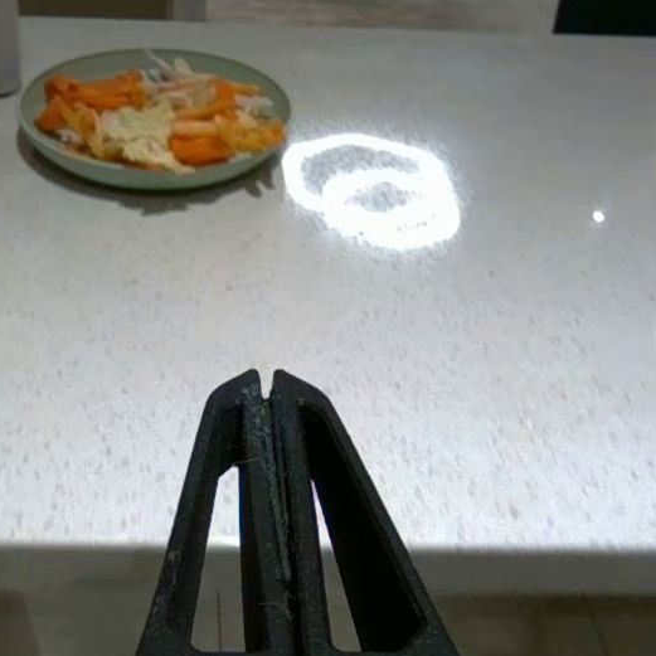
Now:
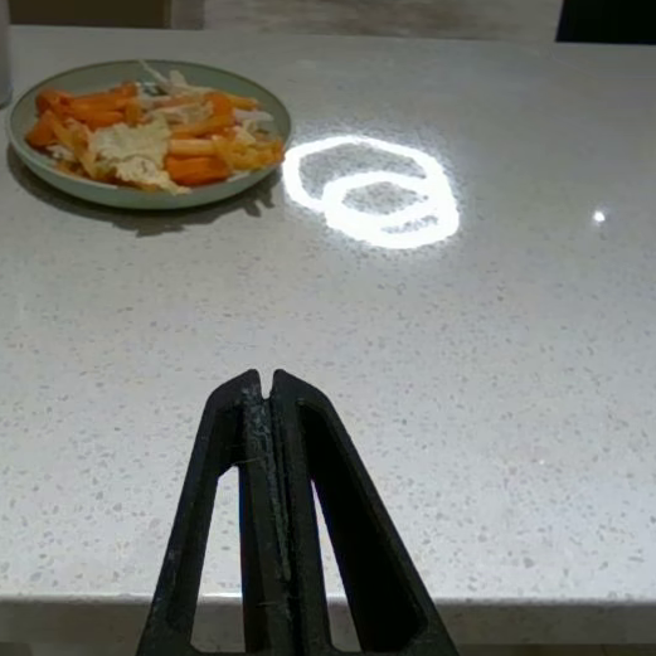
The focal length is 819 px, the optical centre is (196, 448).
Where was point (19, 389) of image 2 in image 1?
[31, 355]
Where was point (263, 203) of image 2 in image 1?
[264, 184]
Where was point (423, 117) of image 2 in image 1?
[421, 106]
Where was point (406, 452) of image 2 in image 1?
[399, 414]
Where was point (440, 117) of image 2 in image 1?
[436, 105]
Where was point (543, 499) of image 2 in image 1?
[529, 456]
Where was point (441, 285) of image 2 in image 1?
[435, 261]
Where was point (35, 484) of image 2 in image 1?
[47, 441]
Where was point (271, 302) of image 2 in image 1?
[271, 276]
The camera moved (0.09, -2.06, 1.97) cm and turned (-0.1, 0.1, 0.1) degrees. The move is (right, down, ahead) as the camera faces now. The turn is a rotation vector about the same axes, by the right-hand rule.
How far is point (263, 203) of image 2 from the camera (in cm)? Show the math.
Match in image 1: (264, 184)
Lens distortion: small
With the camera's turn undone = (264, 184) rotated by (0.1, -0.1, -0.1) degrees = (262, 182)
Disparity in y = 182 - 203 = -21 px
Pixels from centre = 182 - 448 = -266 px
Depth = (focal length * move down - pixels from centre * move ahead) / disparity = (819 * (-2.06) - (-266) * 1.97) / (-21) = (-1687.14 - (-524.02)) / (-21) = -1163.12 / (-21) = 55.4 cm
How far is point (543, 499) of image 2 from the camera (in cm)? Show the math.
Match in image 1: (529, 456)
Lens distortion: small
With the camera's turn undone = (529, 456) rotated by (0.1, -0.1, -0.1) degrees = (527, 454)
Disparity in y = 454 - 499 = -45 px
Pixels from centre = 454 - 448 = 6 px
Depth = (focal length * move down - pixels from centre * move ahead) / disparity = (819 * (-2.06) - 6 * 1.97) / (-45) = (-1687.14 - 11.82) / (-45) = -1698.96 / (-45) = 37.8 cm
